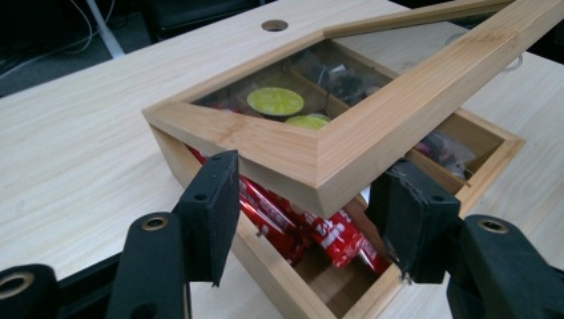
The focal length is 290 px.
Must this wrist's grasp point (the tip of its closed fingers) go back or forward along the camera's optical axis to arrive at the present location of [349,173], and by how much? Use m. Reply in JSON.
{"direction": "back", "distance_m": 0.035}

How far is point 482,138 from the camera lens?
0.829 feet

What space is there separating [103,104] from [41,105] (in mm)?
84

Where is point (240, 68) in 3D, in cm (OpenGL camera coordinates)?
(-4.3, 9.4, -29.7)

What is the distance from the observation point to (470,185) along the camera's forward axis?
209mm

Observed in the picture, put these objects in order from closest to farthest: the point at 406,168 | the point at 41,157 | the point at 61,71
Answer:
the point at 406,168 < the point at 41,157 < the point at 61,71

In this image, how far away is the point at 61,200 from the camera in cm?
29.2

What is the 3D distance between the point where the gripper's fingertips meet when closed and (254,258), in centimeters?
9.8

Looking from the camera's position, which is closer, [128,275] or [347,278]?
[128,275]

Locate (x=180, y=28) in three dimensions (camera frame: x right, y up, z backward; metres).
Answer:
(-0.376, 0.484, -1.060)

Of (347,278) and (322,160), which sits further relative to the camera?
(347,278)

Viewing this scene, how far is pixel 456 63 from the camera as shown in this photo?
4.50 inches

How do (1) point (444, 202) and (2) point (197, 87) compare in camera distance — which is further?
(2) point (197, 87)

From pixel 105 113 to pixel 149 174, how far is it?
13.5 centimetres

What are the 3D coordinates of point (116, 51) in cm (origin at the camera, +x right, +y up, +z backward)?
(-97.3, 63.8, -168.3)

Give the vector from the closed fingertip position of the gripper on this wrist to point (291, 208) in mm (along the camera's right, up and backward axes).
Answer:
(-3, -26, -84)

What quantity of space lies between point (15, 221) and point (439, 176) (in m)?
0.39

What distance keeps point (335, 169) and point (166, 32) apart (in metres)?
1.17

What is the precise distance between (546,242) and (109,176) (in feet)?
1.42

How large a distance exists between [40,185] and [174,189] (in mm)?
146

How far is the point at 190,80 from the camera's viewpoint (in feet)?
1.39

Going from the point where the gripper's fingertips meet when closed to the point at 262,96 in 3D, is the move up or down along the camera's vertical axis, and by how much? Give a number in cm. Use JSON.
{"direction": "up", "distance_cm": 6.8}

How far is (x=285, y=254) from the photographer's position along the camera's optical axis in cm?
19.5

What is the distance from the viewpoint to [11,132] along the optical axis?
1.175 ft

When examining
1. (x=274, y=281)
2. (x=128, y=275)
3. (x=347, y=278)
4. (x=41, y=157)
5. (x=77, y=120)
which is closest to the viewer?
(x=128, y=275)

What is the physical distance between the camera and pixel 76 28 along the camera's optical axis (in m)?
1.80

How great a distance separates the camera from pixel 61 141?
1.137 feet
